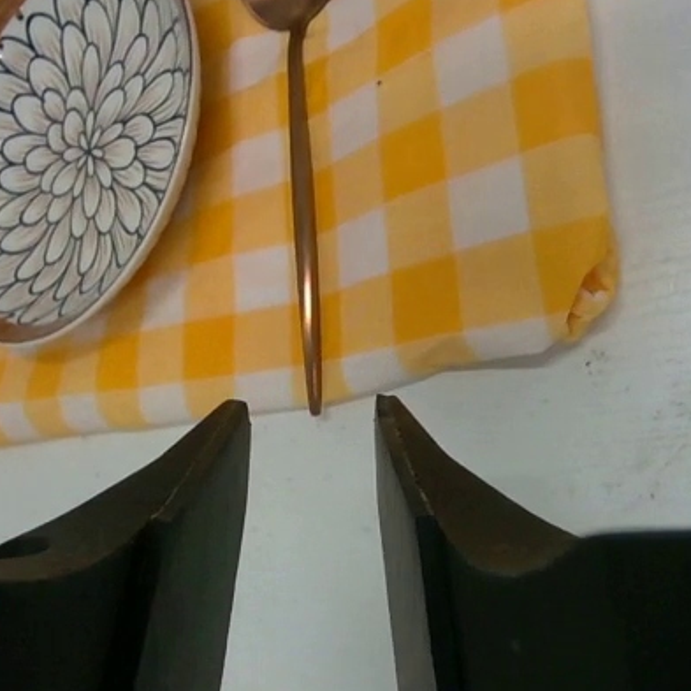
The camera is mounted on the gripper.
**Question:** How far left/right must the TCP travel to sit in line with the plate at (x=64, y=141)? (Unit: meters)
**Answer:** Left by 0.137 meters.

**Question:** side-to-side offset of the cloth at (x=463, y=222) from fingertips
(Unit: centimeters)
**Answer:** Right by 4.6 centimeters.

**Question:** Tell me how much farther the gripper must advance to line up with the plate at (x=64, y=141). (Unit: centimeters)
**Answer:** 22.8 centimeters.

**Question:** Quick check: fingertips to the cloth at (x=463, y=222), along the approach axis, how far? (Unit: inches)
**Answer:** 3.3 inches.

